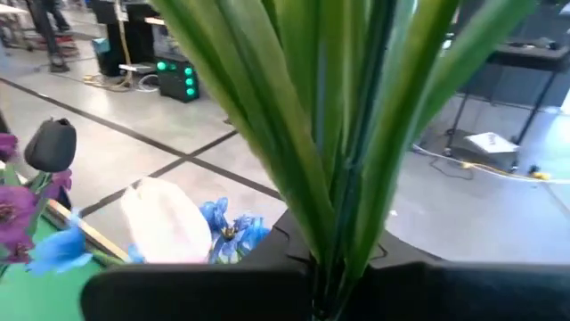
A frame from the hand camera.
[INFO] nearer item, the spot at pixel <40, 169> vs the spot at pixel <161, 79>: The spot at pixel <40, 169>
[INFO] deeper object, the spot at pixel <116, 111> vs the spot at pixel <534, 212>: The spot at pixel <116, 111>
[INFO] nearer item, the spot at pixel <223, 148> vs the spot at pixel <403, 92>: The spot at pixel <403, 92>
